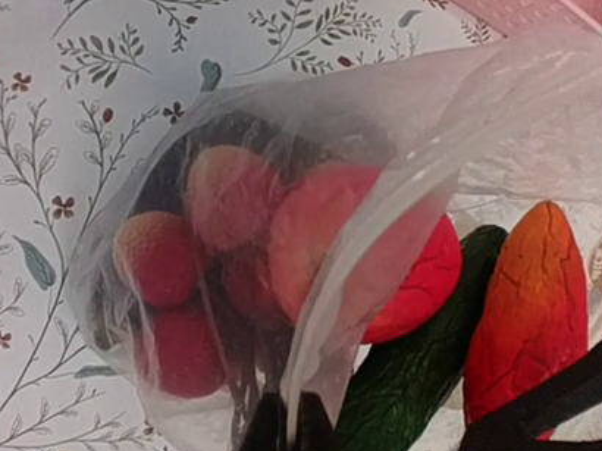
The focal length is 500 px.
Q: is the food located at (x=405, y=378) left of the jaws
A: No.
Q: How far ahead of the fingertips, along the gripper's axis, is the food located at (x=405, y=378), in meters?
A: 0.04 m ahead.
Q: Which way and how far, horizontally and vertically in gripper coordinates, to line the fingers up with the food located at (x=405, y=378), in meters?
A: The gripper should go 0.04 m to the right and 0.04 m down.
